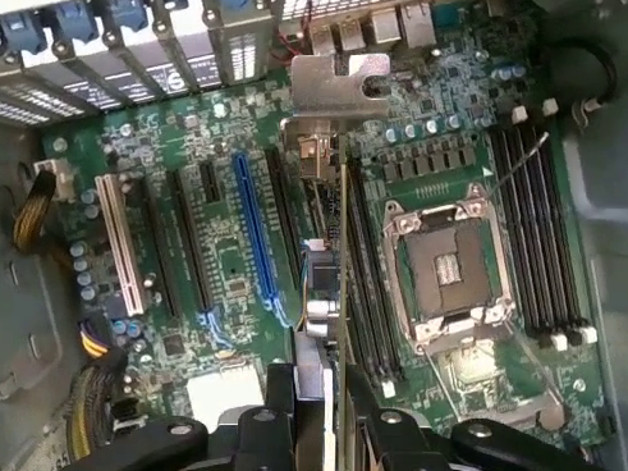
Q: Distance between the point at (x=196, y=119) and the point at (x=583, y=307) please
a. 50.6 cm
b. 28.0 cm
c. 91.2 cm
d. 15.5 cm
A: b. 28.0 cm
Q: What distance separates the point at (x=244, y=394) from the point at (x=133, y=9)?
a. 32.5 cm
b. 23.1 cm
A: b. 23.1 cm
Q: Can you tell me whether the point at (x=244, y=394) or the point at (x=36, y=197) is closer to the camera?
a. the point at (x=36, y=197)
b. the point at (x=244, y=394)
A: a. the point at (x=36, y=197)
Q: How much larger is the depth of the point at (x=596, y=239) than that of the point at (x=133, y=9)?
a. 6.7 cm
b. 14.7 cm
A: b. 14.7 cm
